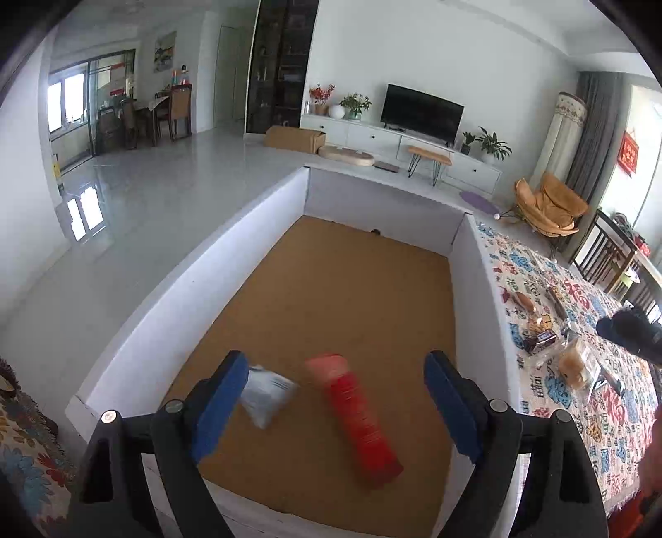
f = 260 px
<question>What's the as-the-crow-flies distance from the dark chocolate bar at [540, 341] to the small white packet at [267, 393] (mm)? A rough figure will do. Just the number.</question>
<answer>395</answer>
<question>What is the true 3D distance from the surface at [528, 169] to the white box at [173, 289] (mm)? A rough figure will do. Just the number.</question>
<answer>3304</answer>
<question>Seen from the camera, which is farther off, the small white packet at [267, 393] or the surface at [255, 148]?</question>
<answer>surface at [255, 148]</answer>
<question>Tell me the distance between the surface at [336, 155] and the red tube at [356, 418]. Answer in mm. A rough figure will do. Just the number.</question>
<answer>2590</answer>
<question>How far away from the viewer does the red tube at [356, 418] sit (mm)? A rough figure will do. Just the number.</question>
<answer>197</answer>
